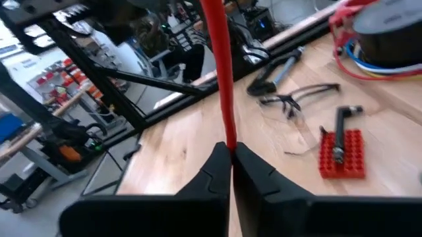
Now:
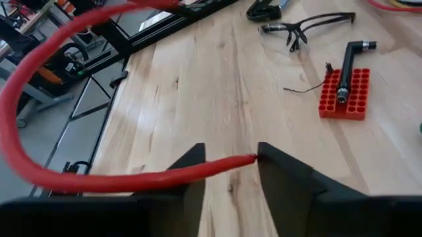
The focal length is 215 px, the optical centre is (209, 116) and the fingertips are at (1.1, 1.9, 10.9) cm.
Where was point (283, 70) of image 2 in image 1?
[283, 136]
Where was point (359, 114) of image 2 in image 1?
[358, 173]
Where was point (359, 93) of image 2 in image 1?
[354, 152]
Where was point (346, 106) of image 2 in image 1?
[344, 166]
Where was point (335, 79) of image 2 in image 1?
[331, 141]
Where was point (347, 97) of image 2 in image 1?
[344, 156]
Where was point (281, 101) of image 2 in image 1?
[284, 164]
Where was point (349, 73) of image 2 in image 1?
[342, 134]
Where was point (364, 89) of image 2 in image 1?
[358, 148]
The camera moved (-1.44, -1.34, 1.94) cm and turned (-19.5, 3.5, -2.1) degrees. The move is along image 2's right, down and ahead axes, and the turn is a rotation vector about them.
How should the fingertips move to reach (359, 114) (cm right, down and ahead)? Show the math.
Same point in image 1: (358, 173)
Lens distortion: small
Without the rotation = (358, 173) rotated by (19.5, -3.5, 2.1) degrees = (334, 103)
Shift in x = 334 - 359 = -25 px
Pixels from centre = 334 - 209 = 125 px
Depth = (focal length * move right - pixels from centre * move ahead) / shift = (215 * (-1.44) - 125 * 1.94) / (-25) = (-309.6 - 242.5) / (-25) = -552.1 / (-25) = 22.1 cm
Right of the camera = (x - centre x) * depth / focal length = (359 - 209) * 22.1 / 215 = 15.4 cm
Down from the camera = (y - centre y) * depth / focal length = (114 - 116) * 22.1 / 215 = -0.2 cm
Offset = (right, down, depth) - fingertips = (15.4, -0.2, 22.1) - (1.1, 1.9, 10.9) = (14.3, -2.1, 11.2) cm
Between the fingers? no
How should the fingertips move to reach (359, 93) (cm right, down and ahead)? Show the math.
Same point in image 1: (354, 152)
Lens distortion: small
Without the rotation = (354, 152) rotated by (19.5, -3.5, 2.1) degrees = (335, 83)
Shift in x = 335 - 359 = -24 px
Pixels from centre = 335 - 209 = 126 px
Depth = (focal length * move right - pixels from centre * move ahead) / shift = (215 * (-1.44) - 126 * 1.94) / (-24) = (-309.6 - 244.44) / (-24) = -554.04 / (-24) = 23.1 cm
Right of the camera ~ 16.2 cm
Down from the camera ~ -2.6 cm
Offset = (right, down, depth) - fingertips = (16.2, -2.6, 23.1) - (1.1, 1.9, 10.9) = (15.1, -4.5, 12.2) cm
Between the fingers? no
